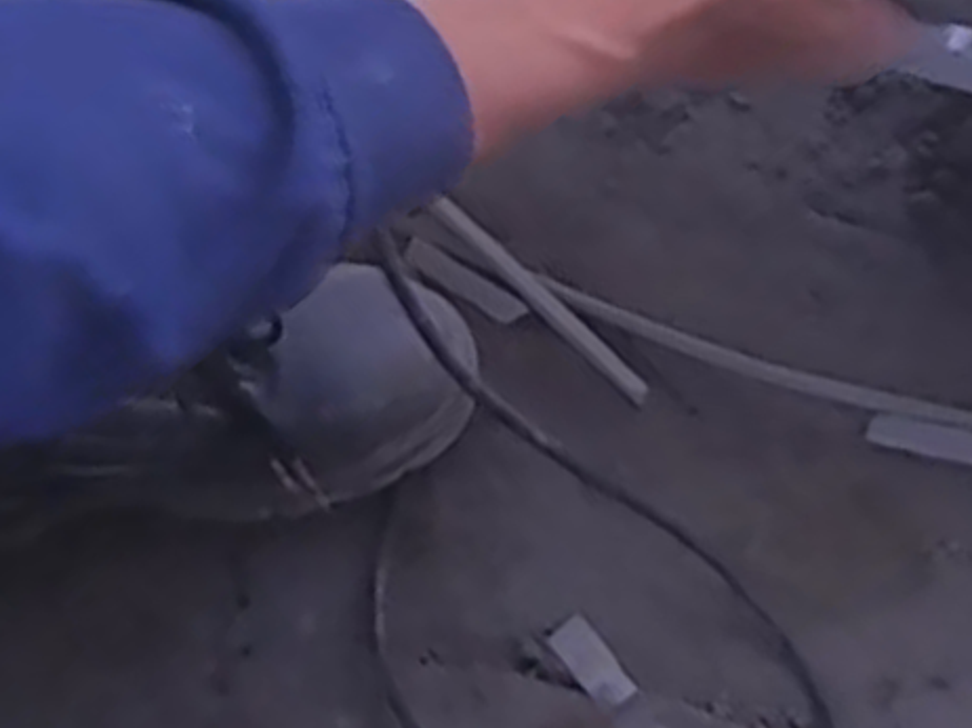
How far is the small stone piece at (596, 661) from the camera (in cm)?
60.7
